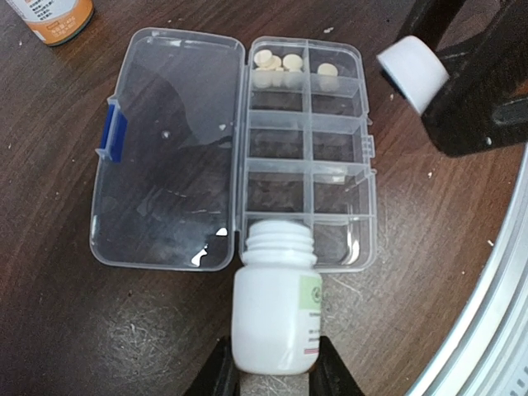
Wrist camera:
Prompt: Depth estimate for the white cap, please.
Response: The white cap appears at a camera distance of 2.1 in.

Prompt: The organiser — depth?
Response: Relative to the camera, the organiser sits at a depth of 5.7 in.

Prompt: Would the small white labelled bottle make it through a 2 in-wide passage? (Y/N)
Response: Y

